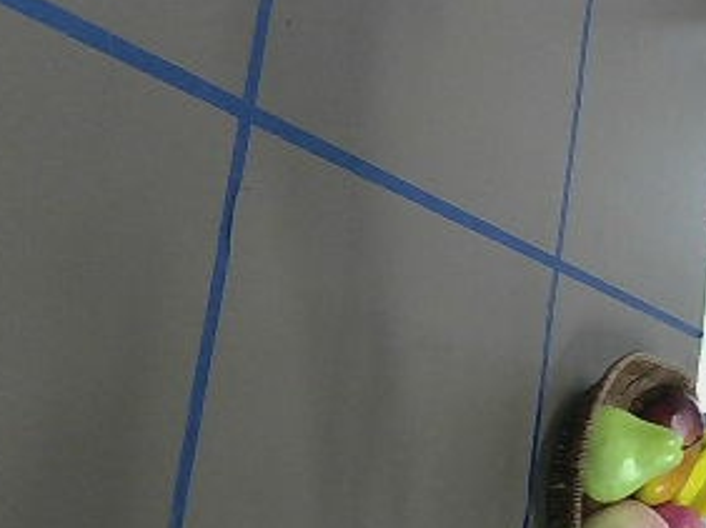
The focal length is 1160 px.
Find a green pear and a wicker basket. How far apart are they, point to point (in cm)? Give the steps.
Green pear: pixel (629, 449), depth ~ 91.9 cm
Wicker basket: pixel (634, 376), depth ~ 102.3 cm
Difference across the image ~ 5.3 cm
Depth difference = 102.3 - 91.9 = 10.4 cm
Total distance = sqrt(difference across the image**2 + depth difference**2) = sqrt(5.3**2 + 10.4**2) = 11.7 cm
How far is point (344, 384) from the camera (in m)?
0.688
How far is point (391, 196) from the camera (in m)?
0.723
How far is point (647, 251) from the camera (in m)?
1.117
